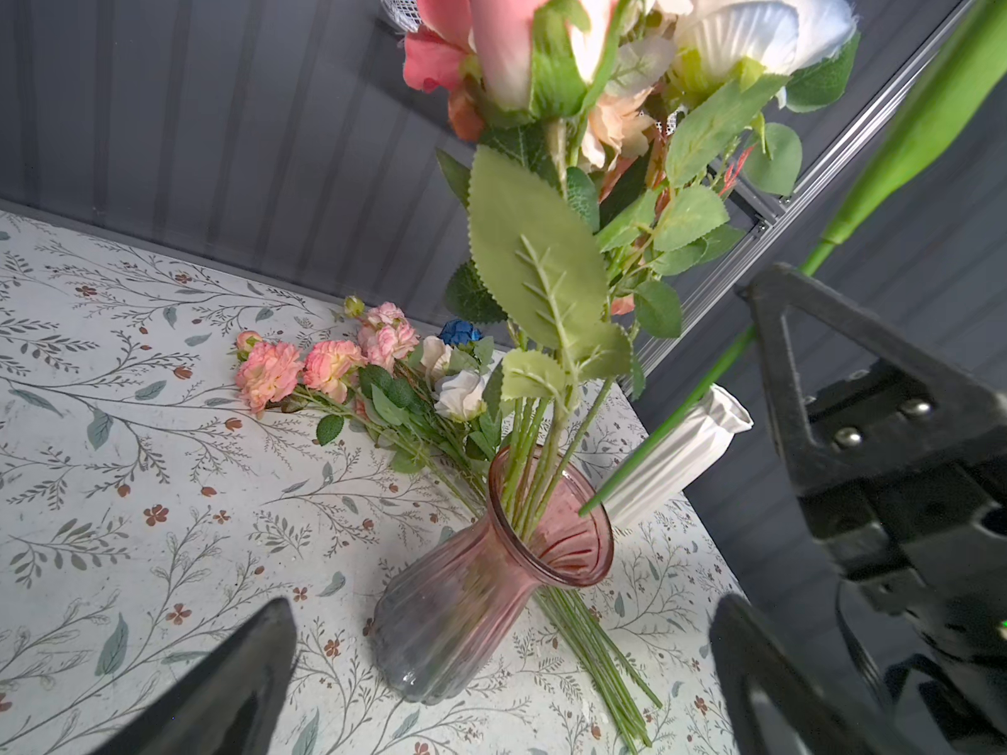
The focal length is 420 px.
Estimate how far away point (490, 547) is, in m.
0.27
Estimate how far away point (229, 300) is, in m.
0.53
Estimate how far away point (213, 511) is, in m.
0.37
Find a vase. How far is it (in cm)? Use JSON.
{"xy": [450, 606], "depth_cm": 29.8}
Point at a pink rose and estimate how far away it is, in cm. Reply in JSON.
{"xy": [265, 379], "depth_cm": 42.2}
